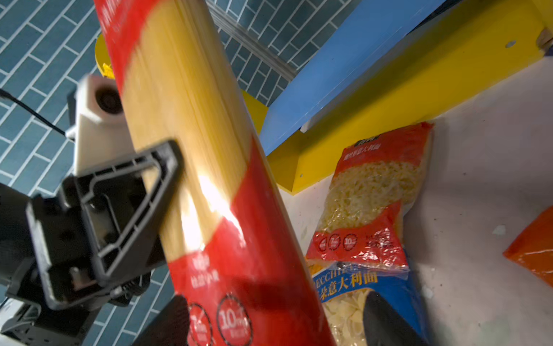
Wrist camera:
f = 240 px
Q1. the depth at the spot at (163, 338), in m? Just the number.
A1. 0.073

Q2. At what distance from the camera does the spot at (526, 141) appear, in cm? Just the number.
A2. 26.0

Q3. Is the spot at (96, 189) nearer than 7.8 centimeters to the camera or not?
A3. No

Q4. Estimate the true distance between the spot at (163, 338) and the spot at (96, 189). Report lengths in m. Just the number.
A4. 0.097

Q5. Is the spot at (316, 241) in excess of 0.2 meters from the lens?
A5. Yes

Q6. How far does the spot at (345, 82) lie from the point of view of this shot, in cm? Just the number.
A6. 35.9

